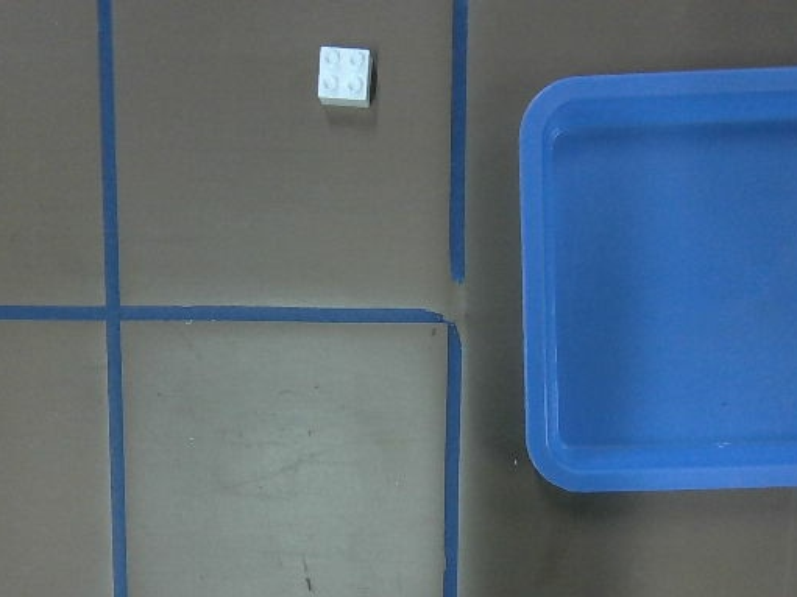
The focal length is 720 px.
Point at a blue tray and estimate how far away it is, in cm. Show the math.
Position in the image: (722, 217)
Opposite edges: (718, 71), (727, 484)
Size in pixels = sqrt((727 - 718)^2 + (484 - 71)^2) = 413 px
Actual size: about 26.1 cm
Distance = focal length * actual size / size in pixels = 720 * 26.1 / 413 = 45.5 cm
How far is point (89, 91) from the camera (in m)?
0.49
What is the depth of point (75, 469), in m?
0.52
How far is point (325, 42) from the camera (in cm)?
48.2
